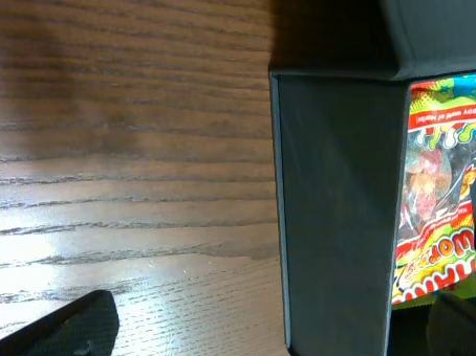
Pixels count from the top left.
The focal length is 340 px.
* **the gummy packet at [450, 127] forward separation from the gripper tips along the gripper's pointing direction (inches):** 4.8
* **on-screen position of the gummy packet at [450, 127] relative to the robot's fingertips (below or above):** above
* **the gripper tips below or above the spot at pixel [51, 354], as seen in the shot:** above
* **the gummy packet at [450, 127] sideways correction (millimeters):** 105 to the right
